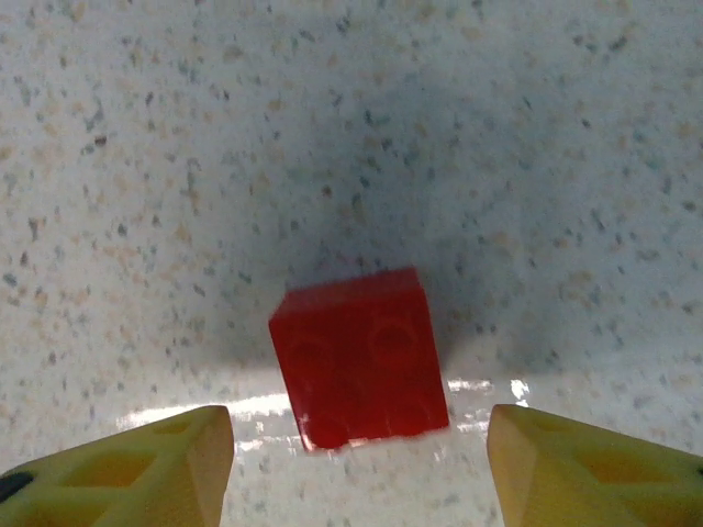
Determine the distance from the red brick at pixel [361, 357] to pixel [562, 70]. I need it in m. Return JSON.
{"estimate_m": 0.071}
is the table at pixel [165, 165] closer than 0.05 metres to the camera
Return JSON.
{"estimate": false}
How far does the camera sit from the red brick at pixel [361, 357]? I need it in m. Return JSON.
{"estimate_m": 0.082}
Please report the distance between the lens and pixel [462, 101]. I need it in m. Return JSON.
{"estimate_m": 0.090}
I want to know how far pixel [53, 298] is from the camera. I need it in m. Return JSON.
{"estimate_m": 0.106}
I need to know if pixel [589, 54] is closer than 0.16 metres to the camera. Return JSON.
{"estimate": true}
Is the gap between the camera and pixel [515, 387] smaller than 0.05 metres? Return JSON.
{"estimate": false}
